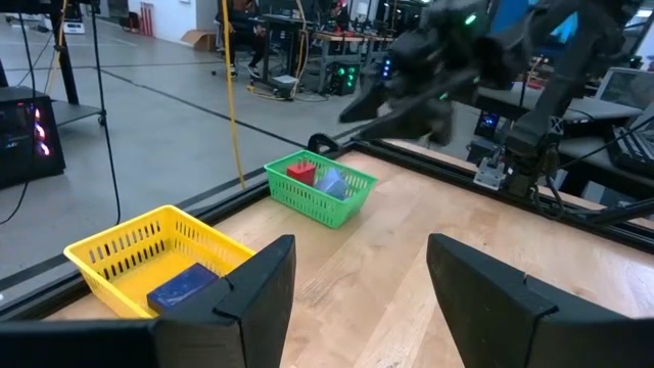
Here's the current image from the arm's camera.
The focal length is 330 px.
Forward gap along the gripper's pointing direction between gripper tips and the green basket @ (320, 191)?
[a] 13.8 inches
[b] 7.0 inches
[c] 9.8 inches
[a]
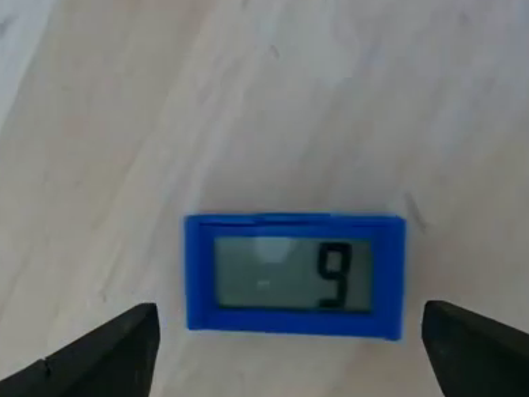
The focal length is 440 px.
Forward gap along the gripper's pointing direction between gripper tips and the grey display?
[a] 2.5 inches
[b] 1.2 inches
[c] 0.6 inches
[b]
